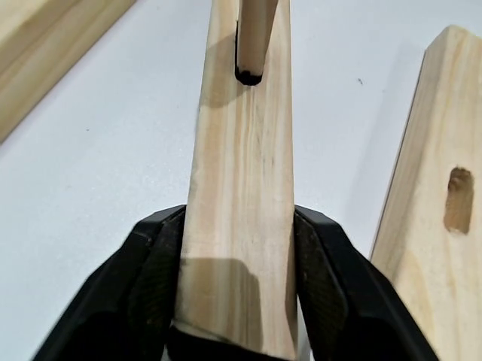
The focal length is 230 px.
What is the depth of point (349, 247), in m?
0.064
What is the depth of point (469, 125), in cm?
11.2
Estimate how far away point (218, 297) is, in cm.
7.2
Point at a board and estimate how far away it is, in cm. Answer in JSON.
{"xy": [236, 297], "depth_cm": 7.2}
